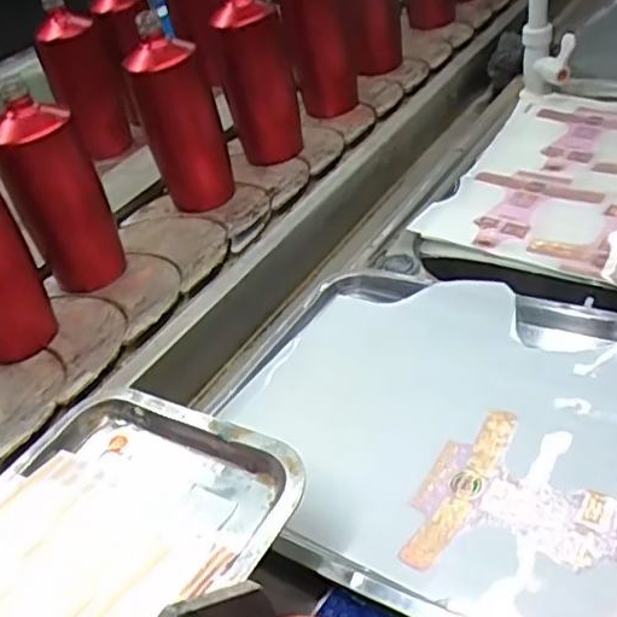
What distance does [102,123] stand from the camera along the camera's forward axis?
1011 mm

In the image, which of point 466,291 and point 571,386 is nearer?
point 571,386

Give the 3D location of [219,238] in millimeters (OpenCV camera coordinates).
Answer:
(-94, -74, 747)

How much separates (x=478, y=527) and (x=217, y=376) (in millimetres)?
291

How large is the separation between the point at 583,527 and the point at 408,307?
0.822ft

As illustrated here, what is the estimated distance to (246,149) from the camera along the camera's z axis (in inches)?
35.77

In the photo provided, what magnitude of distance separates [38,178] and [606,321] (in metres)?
0.518

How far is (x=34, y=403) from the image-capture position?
0.593 meters

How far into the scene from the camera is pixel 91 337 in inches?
26.36

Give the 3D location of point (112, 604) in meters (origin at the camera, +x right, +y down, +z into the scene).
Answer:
(-0.109, 0.165, 0.398)

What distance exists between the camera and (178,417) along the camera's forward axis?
0.490m

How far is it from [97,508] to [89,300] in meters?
0.305

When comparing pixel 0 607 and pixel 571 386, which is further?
pixel 571 386

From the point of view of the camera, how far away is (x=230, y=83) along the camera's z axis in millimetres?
878

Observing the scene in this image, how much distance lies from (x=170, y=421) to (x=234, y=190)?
41.6 centimetres

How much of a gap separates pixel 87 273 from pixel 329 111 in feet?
1.396

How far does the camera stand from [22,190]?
2.214 feet

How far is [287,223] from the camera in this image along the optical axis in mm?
714

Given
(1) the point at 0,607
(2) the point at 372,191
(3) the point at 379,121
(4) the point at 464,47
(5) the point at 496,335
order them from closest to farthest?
1. (1) the point at 0,607
2. (5) the point at 496,335
3. (2) the point at 372,191
4. (3) the point at 379,121
5. (4) the point at 464,47

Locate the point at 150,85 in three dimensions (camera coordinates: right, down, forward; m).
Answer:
(-0.168, -0.237, 0.749)

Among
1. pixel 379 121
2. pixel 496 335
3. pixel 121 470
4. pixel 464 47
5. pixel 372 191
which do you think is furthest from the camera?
pixel 464 47

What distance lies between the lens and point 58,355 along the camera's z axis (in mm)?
651

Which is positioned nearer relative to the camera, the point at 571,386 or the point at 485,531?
the point at 485,531
